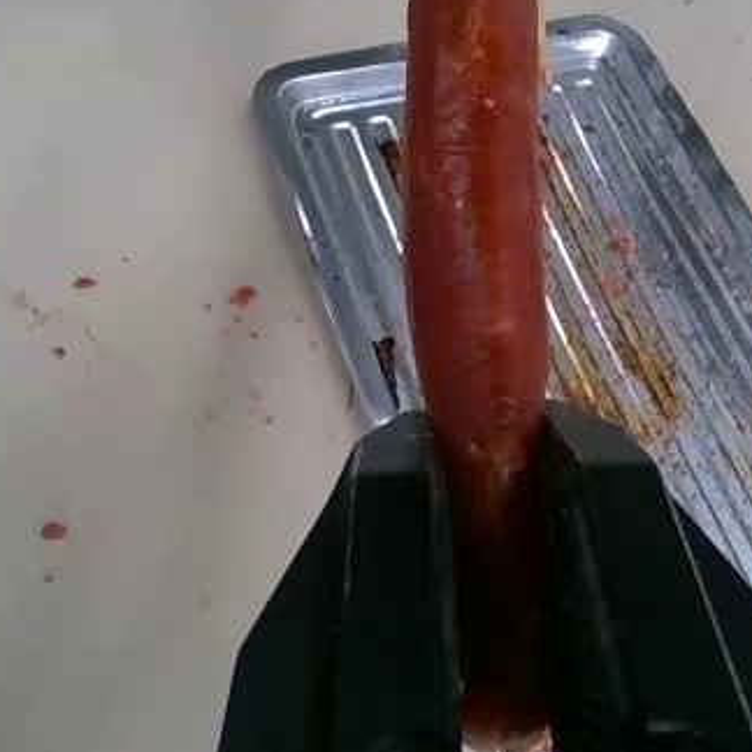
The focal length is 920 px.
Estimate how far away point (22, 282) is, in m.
0.250
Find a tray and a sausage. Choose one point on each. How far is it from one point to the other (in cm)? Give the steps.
Tray: pixel (688, 337), depth: about 27.4 cm
Sausage: pixel (470, 179), depth: about 9.3 cm
Difference across the image: about 7.3 cm
Depth difference = 27.4 - 9.3 = 18.1 cm
Straight-line distance = sqrt(difference across the image^2 + depth difference^2) = sqrt(7.3^2 + 18.1^2) = 19.5 cm
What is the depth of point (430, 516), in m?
0.074
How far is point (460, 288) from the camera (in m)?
0.090
